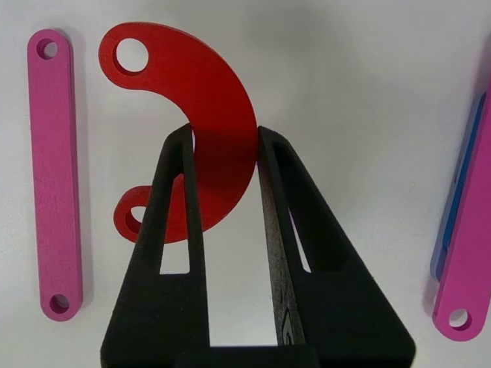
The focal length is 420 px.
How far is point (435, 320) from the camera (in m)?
0.175
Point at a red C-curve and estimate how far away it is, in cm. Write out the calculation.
Pixel: (187, 69)
Opposite edges: (137, 22), (244, 191)
Size in the image = √((244 − 137)² + (191 − 22)²) = 200 px
Physical size ≈ 5.9 cm
Depth = focal length × physical size / size in the image = 420 × 5.9 / 200 = 12.4 cm
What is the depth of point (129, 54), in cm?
18.1
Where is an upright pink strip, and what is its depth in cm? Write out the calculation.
Pixel: (53, 174)
Opposite edges: (49, 29), (61, 321)
Size in the image = √((61 − 49)² + (321 − 29)²) = 292 px
Physical size ≈ 12.9 cm
Depth = focal length × physical size / size in the image = 420 × 12.9 / 292 = 18.6 cm
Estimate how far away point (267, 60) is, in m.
0.183
